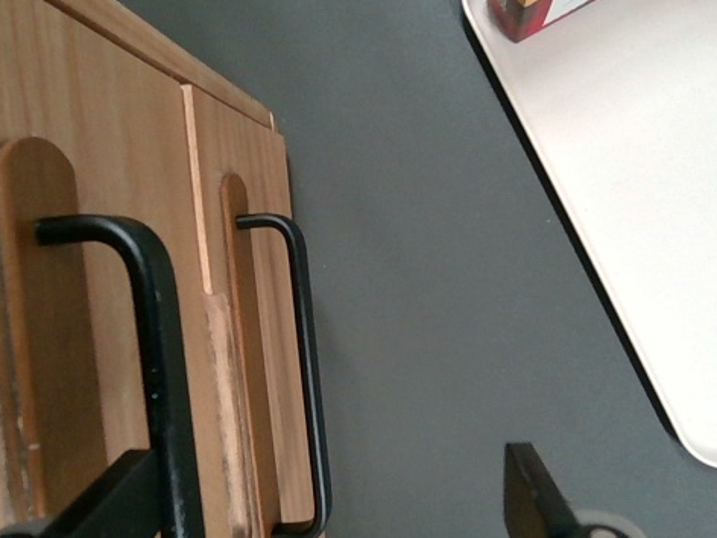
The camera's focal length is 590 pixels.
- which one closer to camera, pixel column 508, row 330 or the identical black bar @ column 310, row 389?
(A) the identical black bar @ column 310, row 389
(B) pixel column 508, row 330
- A
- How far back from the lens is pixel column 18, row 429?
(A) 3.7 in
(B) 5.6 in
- B
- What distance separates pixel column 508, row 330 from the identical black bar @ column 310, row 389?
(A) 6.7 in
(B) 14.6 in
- A
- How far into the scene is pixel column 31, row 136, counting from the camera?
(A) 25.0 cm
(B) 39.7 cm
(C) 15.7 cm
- C
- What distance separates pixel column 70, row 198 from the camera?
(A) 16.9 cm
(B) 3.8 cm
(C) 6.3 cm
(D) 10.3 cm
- A
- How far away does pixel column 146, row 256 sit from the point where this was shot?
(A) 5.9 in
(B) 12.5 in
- A
